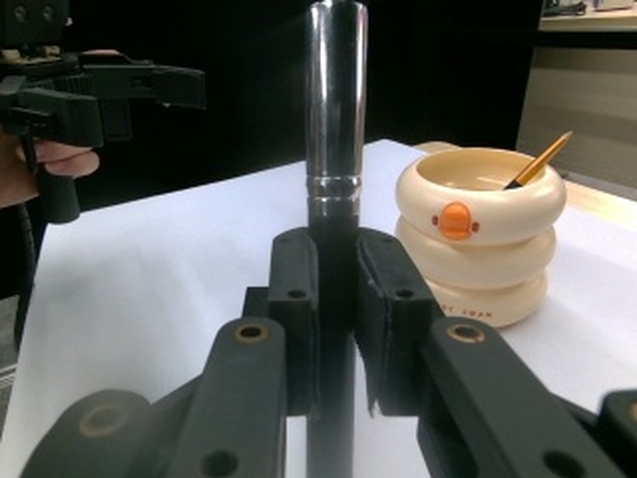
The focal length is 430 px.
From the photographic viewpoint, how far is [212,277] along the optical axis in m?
0.378

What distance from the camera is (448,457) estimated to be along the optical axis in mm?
64

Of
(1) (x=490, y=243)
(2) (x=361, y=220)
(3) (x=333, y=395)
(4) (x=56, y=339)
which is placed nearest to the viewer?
(3) (x=333, y=395)

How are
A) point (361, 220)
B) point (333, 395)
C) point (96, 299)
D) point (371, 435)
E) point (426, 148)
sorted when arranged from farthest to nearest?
point (426, 148)
point (361, 220)
point (96, 299)
point (371, 435)
point (333, 395)

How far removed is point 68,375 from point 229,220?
23.8 cm

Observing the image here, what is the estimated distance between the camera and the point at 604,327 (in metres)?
0.288

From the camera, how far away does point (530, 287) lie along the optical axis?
0.929ft

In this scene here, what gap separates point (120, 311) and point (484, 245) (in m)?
0.279

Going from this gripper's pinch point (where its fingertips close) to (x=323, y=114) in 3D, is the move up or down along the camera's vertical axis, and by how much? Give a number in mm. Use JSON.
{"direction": "up", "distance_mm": 30}

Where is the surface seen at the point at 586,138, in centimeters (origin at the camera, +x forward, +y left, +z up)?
(147.5, -88.6, 33.4)

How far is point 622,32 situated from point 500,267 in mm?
1099

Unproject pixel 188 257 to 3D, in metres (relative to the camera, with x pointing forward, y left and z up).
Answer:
(0.412, 0.126, -0.018)

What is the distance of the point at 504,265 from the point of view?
10.38 inches

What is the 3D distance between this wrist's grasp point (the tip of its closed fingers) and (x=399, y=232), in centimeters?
20.4

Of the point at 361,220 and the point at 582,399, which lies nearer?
the point at 582,399

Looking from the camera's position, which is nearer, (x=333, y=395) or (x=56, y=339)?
(x=333, y=395)

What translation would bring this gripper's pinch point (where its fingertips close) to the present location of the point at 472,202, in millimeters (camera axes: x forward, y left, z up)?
(136, -84, 27)

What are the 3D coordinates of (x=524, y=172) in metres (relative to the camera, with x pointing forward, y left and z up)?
(0.279, -0.129, 0.042)

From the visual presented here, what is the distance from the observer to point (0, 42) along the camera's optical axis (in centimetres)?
23.2

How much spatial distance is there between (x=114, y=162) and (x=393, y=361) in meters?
0.793

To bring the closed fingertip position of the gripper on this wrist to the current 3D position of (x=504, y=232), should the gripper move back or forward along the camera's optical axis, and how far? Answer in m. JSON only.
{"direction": "forward", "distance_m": 0.138}

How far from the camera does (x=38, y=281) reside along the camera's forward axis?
0.397 meters

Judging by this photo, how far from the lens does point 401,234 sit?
0.306 metres

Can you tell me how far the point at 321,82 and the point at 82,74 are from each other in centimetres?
24.1

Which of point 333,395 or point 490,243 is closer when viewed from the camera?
point 333,395

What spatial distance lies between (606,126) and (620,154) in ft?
0.322

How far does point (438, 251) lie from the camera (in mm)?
273
